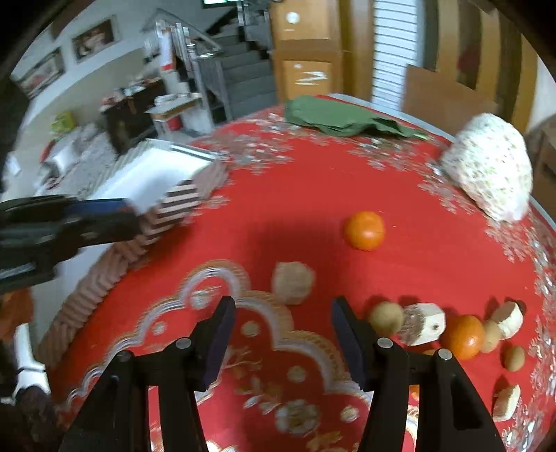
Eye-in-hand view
Which is farther from the spot the photo was taken from, the point at (191, 135) or the point at (443, 222)?
the point at (191, 135)

The point at (303, 370) and the point at (438, 146): which one is nearer to the camera?
the point at (303, 370)

Camera distance of the point at (122, 345)?
134 mm

Which object lies further away from the lens, the point at (252, 232) or the point at (243, 422)?
the point at (252, 232)

Give an estimate of the distance between the point at (303, 370) and the point at (252, 232).
124 mm

